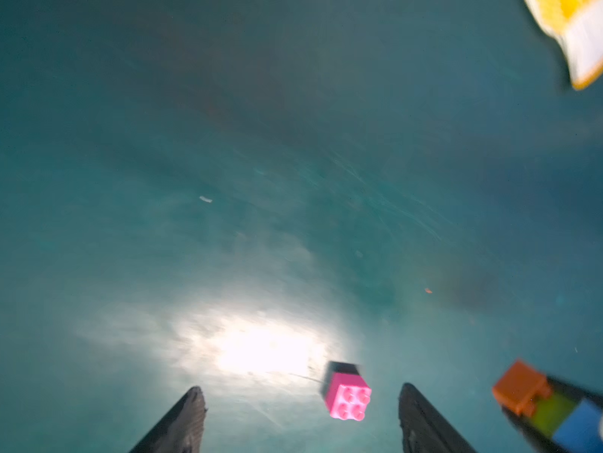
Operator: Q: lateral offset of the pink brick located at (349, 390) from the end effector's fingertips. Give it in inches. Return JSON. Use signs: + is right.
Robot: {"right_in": 1.7}
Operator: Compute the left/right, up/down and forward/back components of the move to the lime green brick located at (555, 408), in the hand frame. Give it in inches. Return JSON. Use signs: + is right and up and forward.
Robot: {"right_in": 6.5, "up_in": -3.2, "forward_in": 1.4}
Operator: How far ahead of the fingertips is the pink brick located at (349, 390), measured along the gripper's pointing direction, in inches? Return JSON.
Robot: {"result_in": 3.3}
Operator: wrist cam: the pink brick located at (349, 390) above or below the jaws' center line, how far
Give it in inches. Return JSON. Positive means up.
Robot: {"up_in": -5.4}
